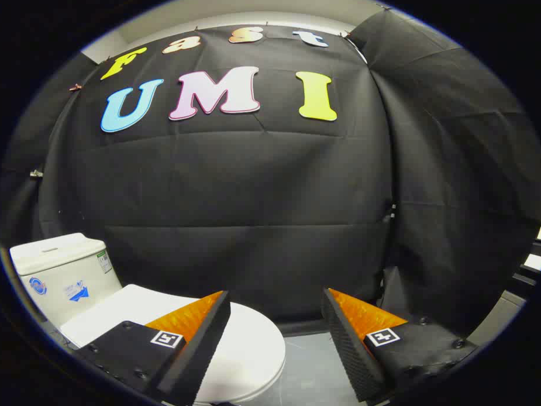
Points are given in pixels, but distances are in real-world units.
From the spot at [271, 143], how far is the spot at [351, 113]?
0.396 meters
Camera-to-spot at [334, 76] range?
0.680 meters
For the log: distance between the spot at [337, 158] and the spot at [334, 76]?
0.496 meters
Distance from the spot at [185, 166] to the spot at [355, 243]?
0.720 meters
